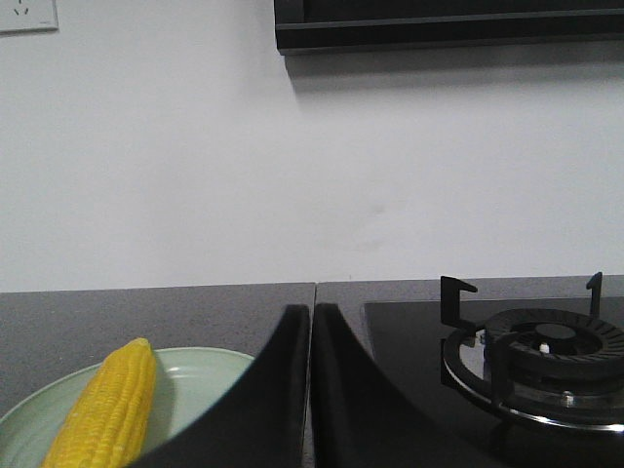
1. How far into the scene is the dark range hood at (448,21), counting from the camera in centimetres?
Around 53.6 centimeters
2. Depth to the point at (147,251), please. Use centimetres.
Around 69.6 centimeters
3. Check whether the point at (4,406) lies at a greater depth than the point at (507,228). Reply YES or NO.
NO
